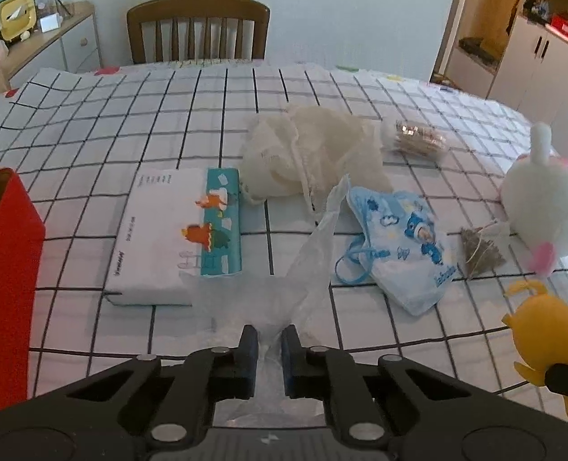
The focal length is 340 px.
Input: Not the pixel distance, the real one: how far is the sideboard located at [51, 47] from the wooden chair located at [199, 7]?
Output: 459mm
Input: Not the pixel distance, the real one: how far is the surface at [299, 191] from the red box located at [2, 277]?
Output: 222mm
Input: Not the pixel distance, the real one: how far is the surface at [386, 228] from the surface at [399, 338]?
Output: 87mm
Input: Not the pixel distance, the real one: how far is the surface at [28, 390] from the surface at [108, 343]?
Output: 66mm
Input: Not the pixel distance, the real one: how far is the surface at [507, 198] from the surface at [334, 124]?
Output: 188mm
Input: camera to the red box located at [2, 277] distance pls
Output: 149mm
Input: Find the depth of the wooden chair located at [199, 7].
Output: 836mm
Input: Give me the depth of the sideboard located at [51, 47].
Output: 577mm
